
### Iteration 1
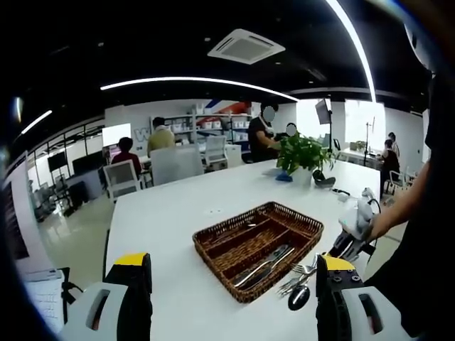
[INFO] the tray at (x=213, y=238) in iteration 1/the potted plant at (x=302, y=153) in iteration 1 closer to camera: the tray

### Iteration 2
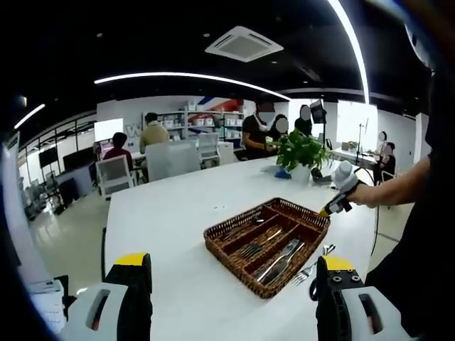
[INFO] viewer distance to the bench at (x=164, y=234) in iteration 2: 45 cm
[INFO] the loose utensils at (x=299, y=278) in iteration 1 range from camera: 30 cm
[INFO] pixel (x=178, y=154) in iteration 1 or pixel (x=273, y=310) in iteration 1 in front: pixel (x=273, y=310) in iteration 1
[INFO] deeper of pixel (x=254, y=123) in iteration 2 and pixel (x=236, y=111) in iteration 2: pixel (x=236, y=111) in iteration 2
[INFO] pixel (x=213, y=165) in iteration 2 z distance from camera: 300 cm
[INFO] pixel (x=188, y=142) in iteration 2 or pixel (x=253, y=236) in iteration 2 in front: pixel (x=253, y=236) in iteration 2
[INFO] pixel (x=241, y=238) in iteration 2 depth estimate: 40 cm
